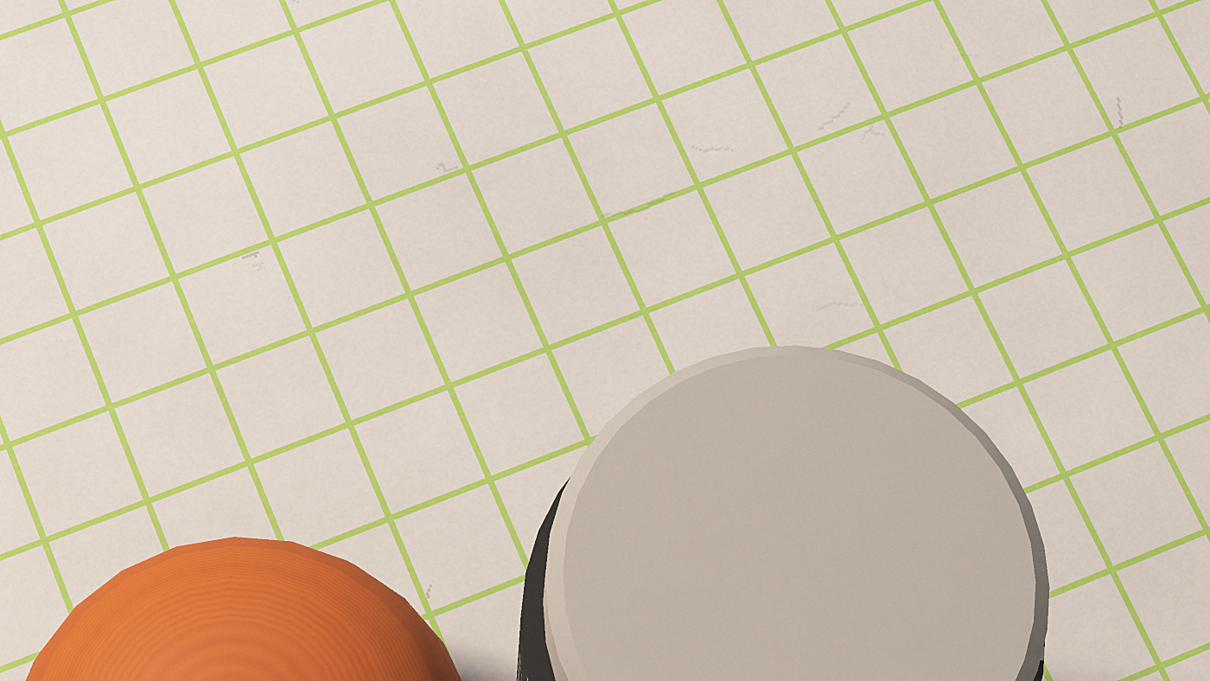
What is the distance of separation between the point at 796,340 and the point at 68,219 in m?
0.121

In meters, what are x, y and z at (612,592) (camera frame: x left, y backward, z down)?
(-0.001, -0.377, 0.030)

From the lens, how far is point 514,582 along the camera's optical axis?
50.8 cm

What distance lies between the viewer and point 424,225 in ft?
1.736

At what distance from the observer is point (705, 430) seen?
38.5 centimetres

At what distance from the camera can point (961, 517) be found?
0.382 metres

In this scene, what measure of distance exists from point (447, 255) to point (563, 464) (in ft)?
0.135

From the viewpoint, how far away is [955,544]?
0.381 metres

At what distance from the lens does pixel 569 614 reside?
37.6 centimetres

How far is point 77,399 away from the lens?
0.516m

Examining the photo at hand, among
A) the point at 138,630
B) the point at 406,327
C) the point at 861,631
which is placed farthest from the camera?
the point at 406,327

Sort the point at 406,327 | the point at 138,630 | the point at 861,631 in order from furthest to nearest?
the point at 406,327 > the point at 138,630 > the point at 861,631

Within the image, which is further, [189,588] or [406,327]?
[406,327]

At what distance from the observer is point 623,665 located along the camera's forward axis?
1.227 feet

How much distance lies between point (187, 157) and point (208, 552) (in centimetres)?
10.0

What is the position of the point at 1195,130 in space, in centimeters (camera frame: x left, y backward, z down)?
(-10.0, -54.1, -3.6)

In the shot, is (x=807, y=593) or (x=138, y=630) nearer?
(x=807, y=593)

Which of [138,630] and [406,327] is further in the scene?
[406,327]

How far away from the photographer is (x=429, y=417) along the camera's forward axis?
1.696ft

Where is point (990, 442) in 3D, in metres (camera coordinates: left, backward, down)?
(-0.047, -0.388, 0.012)

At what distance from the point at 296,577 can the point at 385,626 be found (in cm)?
1.4

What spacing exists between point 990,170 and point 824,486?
0.165 metres
